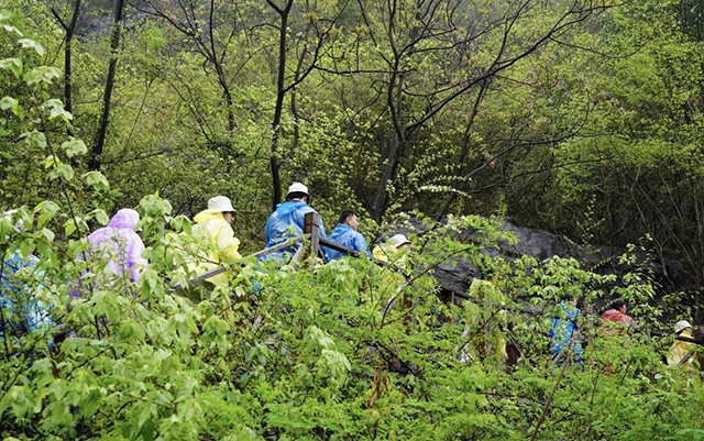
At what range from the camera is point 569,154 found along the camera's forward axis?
1822 cm

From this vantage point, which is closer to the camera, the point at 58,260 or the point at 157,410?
the point at 157,410

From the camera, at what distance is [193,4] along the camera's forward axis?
15703mm

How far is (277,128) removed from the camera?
13164 millimetres

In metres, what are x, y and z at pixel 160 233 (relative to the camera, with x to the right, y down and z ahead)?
(-0.92, 0.06, 3.86)

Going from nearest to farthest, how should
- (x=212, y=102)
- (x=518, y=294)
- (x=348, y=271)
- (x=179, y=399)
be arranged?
1. (x=179, y=399)
2. (x=348, y=271)
3. (x=518, y=294)
4. (x=212, y=102)

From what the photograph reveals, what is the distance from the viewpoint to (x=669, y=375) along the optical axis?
607 centimetres

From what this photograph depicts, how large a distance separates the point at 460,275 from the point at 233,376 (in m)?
12.7

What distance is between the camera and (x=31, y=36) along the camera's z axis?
9.82 metres

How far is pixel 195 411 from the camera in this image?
11.2ft

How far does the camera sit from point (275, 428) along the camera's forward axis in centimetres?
510

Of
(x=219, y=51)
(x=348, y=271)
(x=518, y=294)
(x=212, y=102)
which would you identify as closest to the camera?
(x=348, y=271)

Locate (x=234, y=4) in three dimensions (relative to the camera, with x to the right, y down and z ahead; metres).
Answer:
(-2.32, -4.27, 15.98)

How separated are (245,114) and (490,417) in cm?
1135

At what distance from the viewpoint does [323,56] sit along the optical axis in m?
15.1

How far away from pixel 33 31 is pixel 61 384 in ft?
37.7

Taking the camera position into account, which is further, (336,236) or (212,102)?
(212,102)

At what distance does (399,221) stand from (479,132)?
917cm

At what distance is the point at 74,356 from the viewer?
415 centimetres

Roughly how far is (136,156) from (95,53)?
10128mm

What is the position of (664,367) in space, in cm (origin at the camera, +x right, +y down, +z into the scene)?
(265, 125, 683)

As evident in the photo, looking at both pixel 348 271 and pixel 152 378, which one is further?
pixel 348 271

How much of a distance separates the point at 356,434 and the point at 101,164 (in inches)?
422
